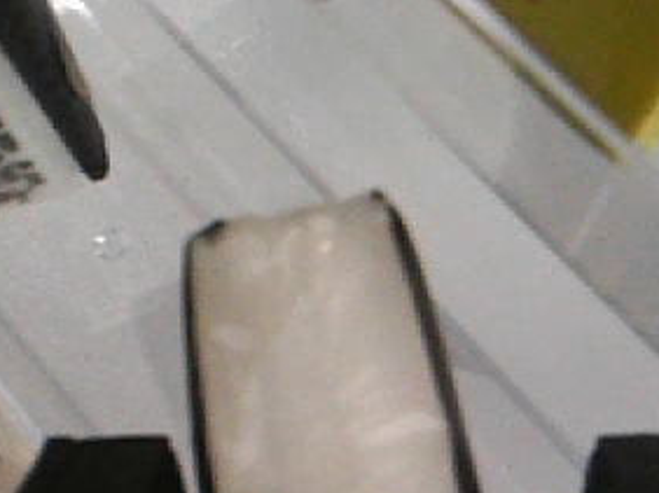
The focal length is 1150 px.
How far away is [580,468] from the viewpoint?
25.7 centimetres

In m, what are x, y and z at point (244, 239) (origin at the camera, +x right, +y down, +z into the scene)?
(-0.008, -0.001, 0.113)

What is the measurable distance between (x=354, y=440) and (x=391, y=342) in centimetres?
1.0

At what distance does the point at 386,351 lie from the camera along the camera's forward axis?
0.108 meters

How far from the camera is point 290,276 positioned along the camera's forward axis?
0.364ft

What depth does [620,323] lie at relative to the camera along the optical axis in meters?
0.269

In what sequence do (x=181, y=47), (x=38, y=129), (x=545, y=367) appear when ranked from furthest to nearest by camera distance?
(x=181, y=47), (x=545, y=367), (x=38, y=129)

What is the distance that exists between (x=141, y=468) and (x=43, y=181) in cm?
9.5

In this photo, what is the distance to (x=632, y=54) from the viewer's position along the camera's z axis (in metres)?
0.166

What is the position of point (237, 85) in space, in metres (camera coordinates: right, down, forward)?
(-0.023, -0.040, 0.285)

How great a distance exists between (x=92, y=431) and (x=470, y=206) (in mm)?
102

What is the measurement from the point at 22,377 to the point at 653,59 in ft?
0.525

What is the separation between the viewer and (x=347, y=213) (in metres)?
0.114

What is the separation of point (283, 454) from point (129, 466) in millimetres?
15

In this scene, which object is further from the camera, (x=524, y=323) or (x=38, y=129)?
(x=524, y=323)

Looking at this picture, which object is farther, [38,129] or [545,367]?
[545,367]

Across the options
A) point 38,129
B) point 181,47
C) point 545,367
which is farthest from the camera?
point 181,47

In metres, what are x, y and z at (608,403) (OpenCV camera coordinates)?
(0.064, 0.036, 0.262)

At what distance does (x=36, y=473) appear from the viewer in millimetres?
107

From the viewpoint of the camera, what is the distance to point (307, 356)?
10.8 cm

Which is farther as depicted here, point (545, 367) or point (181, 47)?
point (181, 47)

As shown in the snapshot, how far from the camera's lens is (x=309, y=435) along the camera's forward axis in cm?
10.5

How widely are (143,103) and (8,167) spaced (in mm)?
102
